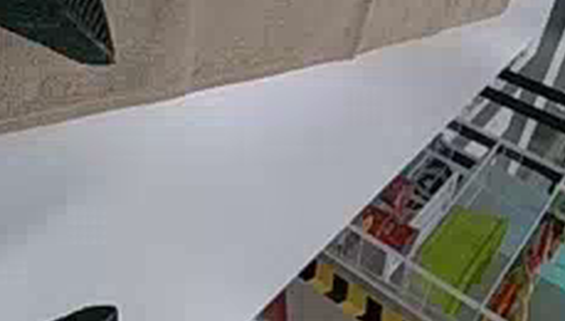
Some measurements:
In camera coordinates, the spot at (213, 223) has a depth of 44.2 cm.
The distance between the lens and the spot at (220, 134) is 40.2 cm.
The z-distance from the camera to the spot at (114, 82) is 29.4 cm.
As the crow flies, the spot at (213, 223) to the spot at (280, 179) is 8.1 cm.
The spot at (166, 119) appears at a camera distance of 35.3 cm.
